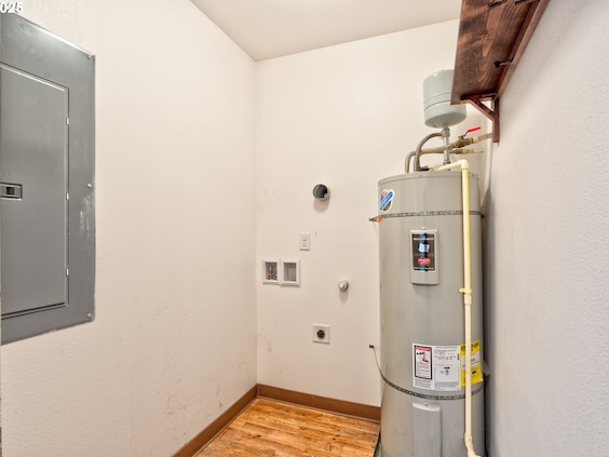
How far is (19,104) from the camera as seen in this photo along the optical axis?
908 millimetres

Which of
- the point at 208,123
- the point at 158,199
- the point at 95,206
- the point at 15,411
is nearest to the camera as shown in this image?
the point at 15,411

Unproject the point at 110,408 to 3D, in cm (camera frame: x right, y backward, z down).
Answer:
(-77, -115, 72)

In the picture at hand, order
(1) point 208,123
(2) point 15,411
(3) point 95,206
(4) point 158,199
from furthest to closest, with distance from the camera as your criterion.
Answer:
(1) point 208,123
(4) point 158,199
(3) point 95,206
(2) point 15,411

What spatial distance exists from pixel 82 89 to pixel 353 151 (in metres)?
1.37

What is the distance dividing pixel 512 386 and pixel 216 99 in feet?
6.65

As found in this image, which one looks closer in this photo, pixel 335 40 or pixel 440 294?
pixel 440 294

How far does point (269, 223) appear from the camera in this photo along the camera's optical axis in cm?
208

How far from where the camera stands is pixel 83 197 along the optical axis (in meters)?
1.08

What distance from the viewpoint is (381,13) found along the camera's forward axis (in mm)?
1583

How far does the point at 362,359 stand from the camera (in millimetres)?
1792

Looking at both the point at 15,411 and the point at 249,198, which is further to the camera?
the point at 249,198

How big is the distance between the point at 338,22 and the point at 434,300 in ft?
5.50

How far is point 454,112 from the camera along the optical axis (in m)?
1.31

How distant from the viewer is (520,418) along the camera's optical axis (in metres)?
0.83

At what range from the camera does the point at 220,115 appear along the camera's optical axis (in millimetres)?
1788

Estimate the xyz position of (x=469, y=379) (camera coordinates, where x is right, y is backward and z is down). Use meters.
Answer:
(0.71, -1.15, 0.65)

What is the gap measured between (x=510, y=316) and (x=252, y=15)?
2001 mm

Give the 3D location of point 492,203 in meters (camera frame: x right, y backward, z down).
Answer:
(0.87, -1.23, -0.12)

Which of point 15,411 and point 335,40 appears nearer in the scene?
point 15,411

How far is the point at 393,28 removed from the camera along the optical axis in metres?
1.70

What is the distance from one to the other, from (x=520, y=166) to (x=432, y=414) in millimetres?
1075

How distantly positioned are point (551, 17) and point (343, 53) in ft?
4.68
